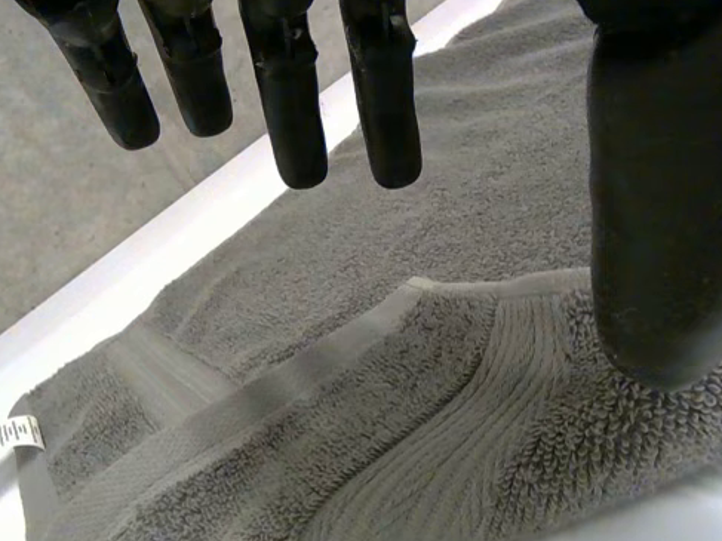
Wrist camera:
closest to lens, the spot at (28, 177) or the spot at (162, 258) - The spot at (162, 258).
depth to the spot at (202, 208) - 25 in.
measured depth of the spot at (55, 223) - 26 in.
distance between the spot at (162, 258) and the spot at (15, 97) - 10 in.
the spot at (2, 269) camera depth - 25 in.
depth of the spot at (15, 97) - 25 in.
